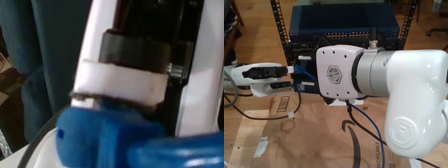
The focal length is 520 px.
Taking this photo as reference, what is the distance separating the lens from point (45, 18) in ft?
6.503

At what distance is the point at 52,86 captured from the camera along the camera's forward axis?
93.03 inches

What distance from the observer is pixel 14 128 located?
179.09 inches

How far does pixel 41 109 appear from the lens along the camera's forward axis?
8.786 ft

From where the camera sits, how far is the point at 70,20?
2087 mm

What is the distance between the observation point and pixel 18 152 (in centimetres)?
129.8

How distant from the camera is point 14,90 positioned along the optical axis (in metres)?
4.324

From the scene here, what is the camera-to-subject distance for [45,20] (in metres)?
1.991
